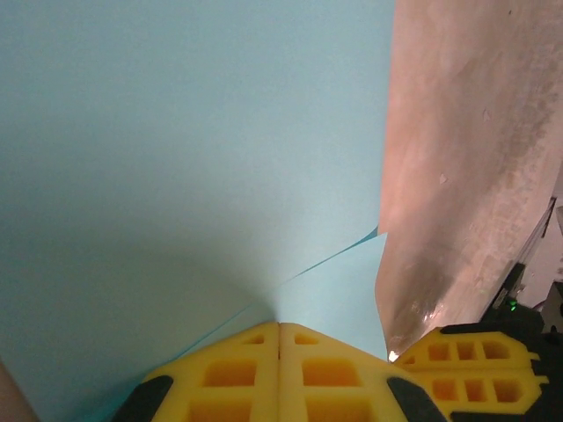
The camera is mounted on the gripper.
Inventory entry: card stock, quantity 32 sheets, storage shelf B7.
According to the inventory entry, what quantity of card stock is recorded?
The recorded quantity of card stock is 32 sheets.

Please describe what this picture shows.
The picture shows a close view, past a robot's gripper, of light blue sheets lying on a glossy pinkish-brown surface, with some dark equipment at the right edge.

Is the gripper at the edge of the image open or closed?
The gripper is closed.

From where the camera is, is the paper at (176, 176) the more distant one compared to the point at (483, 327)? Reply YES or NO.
NO

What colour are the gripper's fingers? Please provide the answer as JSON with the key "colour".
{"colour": "yellow"}

